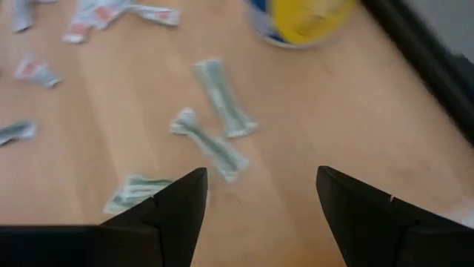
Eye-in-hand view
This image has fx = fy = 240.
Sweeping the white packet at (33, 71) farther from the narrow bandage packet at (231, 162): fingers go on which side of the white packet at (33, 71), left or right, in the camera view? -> right
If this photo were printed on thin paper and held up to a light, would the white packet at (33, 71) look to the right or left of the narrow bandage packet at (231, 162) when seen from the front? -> left
